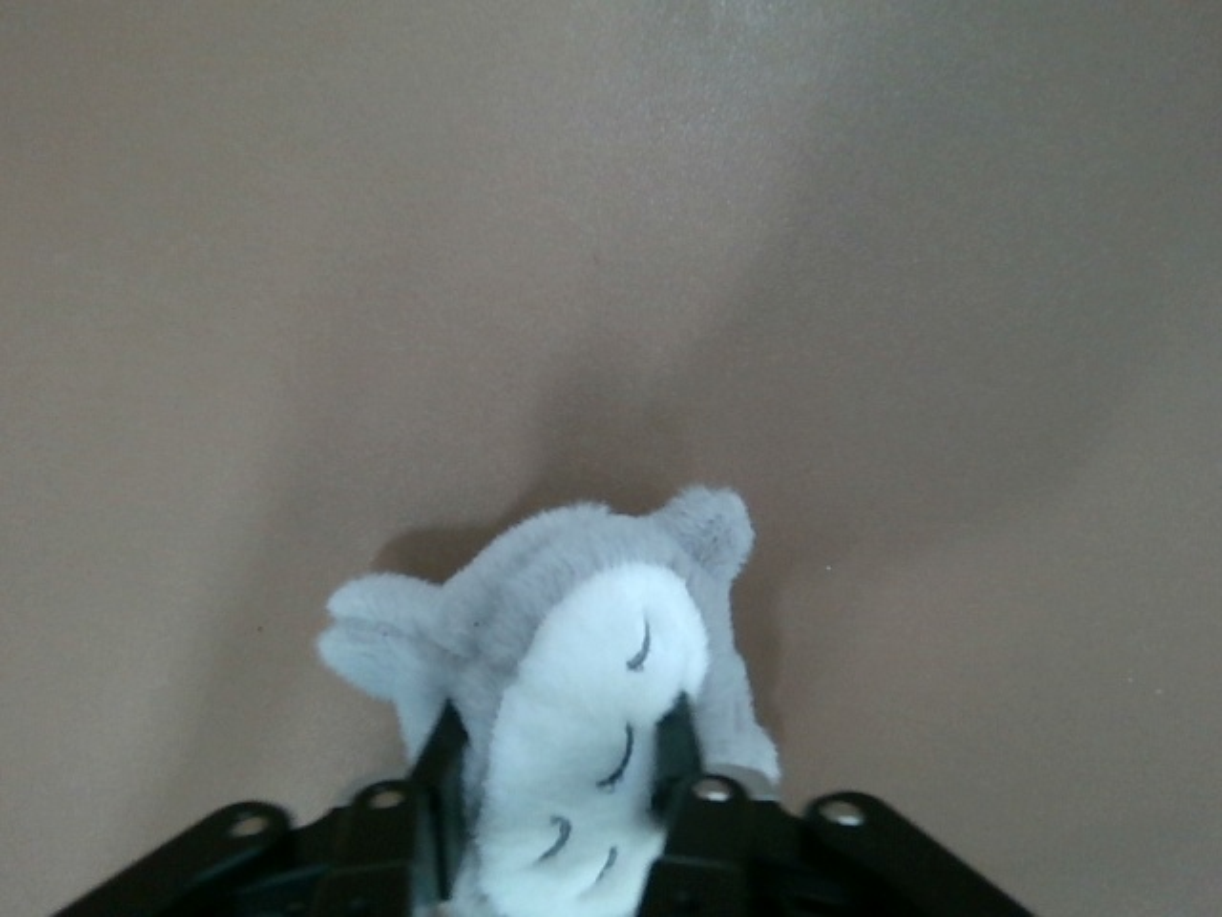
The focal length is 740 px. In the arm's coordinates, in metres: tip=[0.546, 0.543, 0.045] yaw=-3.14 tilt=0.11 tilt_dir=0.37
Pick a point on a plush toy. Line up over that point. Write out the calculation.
Plush toy: pixel (573, 669)
Going straight down, the gripper lands at: (566, 730)
Error right in the picture ≈ 0.006 m
Error up in the picture ≈ 0.026 m
Picture right, in the arm's axes = (cos(yaw), sin(yaw)) = (cos(-3.14), sin(-3.14)) = (-1.000, -0.002)
Picture up, in the arm's axes = (-sin(yaw), cos(yaw)) = (0.002, -1.000)
Move = error right · picture right + error up · picture up = 0.006 · (-1.000, -0.002) + 0.026 · (0.002, -1.000) = (-0.006, -0.026) m
Target = tip + move = (0.546, 0.543) + (-0.006, -0.026) = (0.540, 0.517) m
Length of the move = √((-0.006)² + (-0.026)²) = 0.027 m
Lined up already (within 0.02 m)? 0.027 ≥ 0.02, so no
